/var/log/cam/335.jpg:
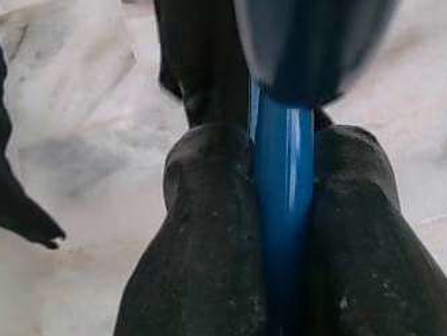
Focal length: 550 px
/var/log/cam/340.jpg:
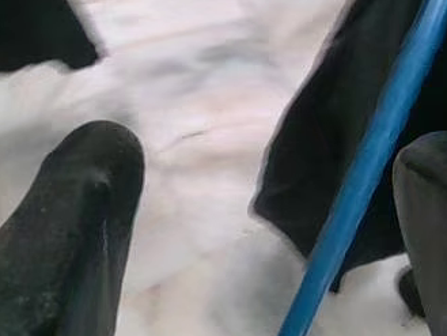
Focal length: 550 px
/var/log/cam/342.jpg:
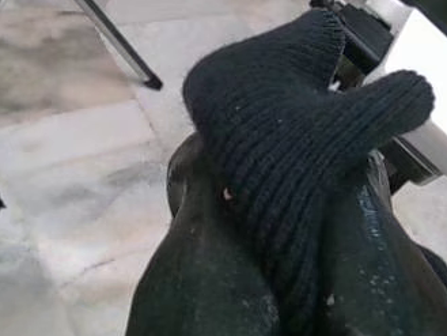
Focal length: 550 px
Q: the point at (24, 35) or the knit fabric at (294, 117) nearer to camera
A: knit fabric at (294, 117)
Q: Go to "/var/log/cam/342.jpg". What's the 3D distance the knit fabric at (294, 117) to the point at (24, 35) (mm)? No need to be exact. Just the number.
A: 1147
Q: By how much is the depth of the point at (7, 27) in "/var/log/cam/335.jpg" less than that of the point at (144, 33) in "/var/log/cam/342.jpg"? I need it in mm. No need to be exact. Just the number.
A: 172
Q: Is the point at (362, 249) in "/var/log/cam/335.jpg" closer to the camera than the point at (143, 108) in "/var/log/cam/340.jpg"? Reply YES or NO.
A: YES
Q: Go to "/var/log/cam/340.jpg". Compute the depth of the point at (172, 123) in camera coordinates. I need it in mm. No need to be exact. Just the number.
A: 911
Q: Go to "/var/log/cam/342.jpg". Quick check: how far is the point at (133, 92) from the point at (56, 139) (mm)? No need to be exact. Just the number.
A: 178
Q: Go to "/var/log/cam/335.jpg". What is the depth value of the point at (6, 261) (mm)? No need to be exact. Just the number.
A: 825
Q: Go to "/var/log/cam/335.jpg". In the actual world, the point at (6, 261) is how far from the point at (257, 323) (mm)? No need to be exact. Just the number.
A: 844
